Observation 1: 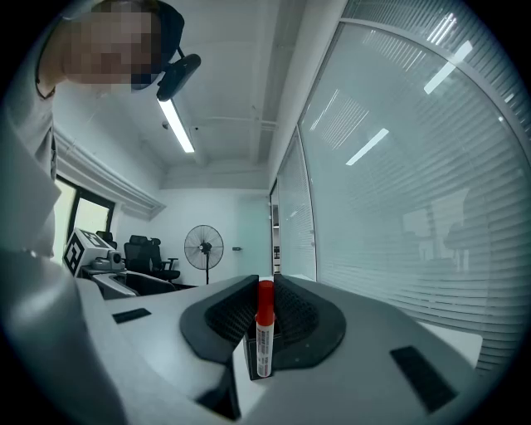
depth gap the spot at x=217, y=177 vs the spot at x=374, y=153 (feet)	9.1
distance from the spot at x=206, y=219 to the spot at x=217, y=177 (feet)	3.8
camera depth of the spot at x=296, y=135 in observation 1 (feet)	4.5
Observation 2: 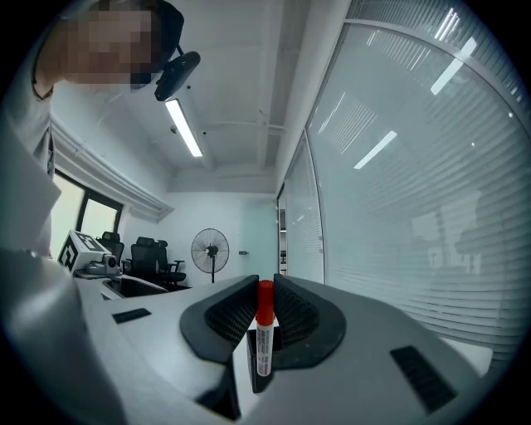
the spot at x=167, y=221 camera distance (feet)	9.2
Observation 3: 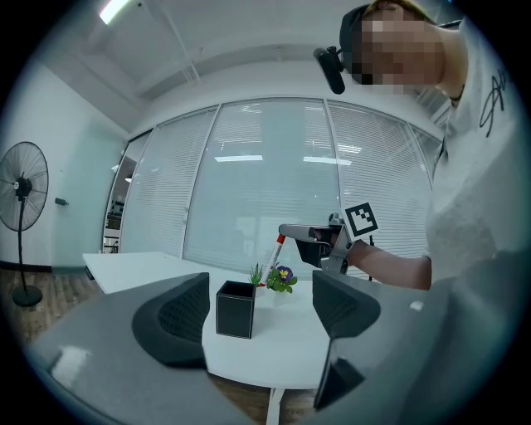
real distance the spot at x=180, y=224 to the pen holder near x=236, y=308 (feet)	2.9
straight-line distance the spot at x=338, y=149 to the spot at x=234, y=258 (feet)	3.6
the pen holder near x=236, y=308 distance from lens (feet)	0.8
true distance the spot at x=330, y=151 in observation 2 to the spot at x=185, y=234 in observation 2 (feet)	10.7
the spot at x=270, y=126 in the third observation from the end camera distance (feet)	7.5
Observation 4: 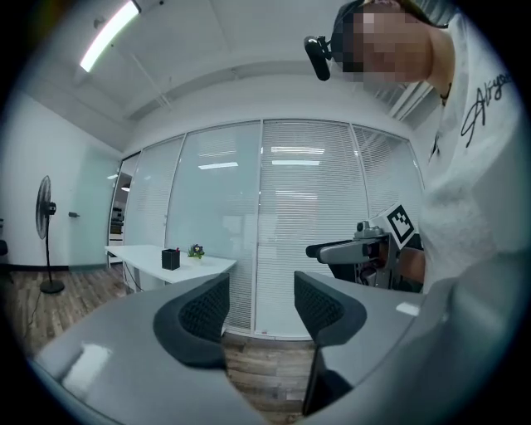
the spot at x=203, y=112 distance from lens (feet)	4.9
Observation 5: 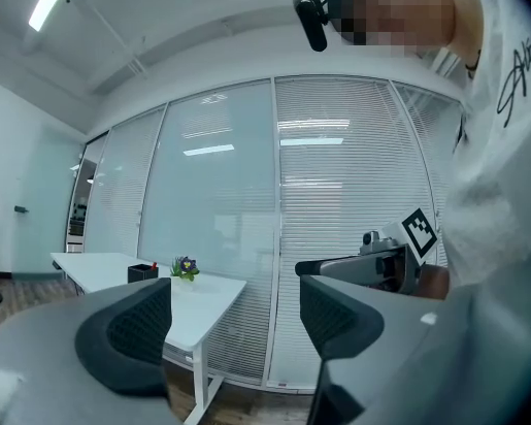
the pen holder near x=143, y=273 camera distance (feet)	1.4
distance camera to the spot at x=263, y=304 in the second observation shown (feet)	0.3
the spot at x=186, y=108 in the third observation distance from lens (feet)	3.9
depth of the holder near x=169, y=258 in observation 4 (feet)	2.1
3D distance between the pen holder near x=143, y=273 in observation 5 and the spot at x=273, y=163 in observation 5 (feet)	3.0
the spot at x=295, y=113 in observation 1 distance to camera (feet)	4.1
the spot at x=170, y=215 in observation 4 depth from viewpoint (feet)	4.2
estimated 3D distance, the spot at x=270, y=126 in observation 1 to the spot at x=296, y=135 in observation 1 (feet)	4.2
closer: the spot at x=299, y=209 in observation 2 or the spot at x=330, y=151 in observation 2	spot at x=330, y=151 in observation 2
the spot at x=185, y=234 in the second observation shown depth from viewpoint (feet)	9.0
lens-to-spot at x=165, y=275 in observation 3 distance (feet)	1.5
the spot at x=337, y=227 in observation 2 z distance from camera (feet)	2.4
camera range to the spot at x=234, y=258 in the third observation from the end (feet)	2.5
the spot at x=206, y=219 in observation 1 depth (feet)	9.3
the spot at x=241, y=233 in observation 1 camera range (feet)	9.3
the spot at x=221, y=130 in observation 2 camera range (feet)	7.7
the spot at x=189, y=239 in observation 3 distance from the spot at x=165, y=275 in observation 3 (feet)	1.3
